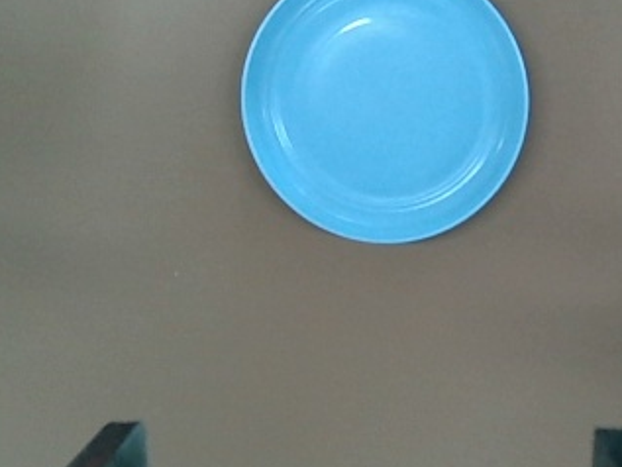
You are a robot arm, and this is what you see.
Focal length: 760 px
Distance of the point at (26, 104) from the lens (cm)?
Roughly 59.1 cm.

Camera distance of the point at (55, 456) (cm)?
The camera is 66.5 cm from the point at (55, 456).

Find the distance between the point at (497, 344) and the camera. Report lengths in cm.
Its depth is about 57.6 cm.

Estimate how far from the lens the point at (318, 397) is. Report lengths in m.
0.612 m.

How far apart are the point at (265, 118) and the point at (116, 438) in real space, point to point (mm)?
They're about 415 mm apart.

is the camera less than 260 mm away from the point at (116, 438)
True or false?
true

